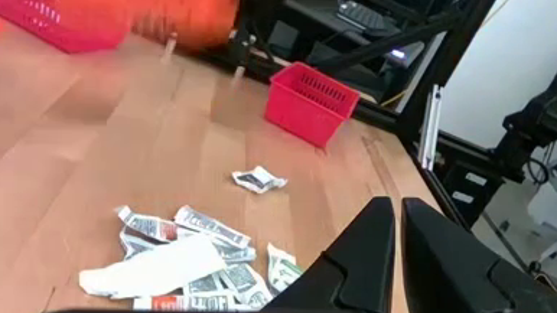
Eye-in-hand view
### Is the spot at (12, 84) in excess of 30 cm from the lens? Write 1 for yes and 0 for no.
1

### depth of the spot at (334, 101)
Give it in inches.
28.3 in from the camera.

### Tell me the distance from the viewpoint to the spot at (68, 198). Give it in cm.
It's roughly 36.2 cm from the lens.

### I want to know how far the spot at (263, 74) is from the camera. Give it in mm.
Approximately 772 mm.

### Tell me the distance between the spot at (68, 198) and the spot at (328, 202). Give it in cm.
25.4 cm or so.

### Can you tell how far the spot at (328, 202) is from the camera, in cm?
I'd say 51.0 cm.

